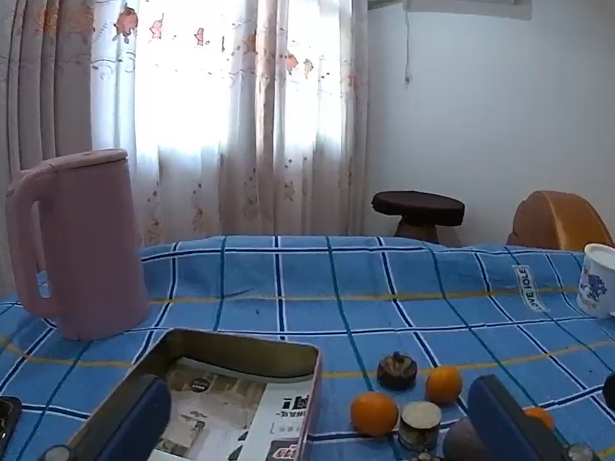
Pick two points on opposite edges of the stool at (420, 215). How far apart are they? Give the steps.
True size ≈ 57.3 cm
Opposite edges: (372, 207), (461, 223)
Size in the image = √((461 - 372)² + (223 - 207)²) = 90 px
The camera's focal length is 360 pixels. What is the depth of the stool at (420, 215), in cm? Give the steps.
Depth = focal length × true size / size in the image = 360 × 57.3 / 90 = 229.2 cm
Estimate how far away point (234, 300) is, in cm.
46.9
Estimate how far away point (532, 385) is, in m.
0.316
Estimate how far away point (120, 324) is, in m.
0.387
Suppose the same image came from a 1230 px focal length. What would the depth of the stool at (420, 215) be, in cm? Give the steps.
Depth = focal length × true size / size in the image = 1230 × 57.3 / 90 = 783.1 cm
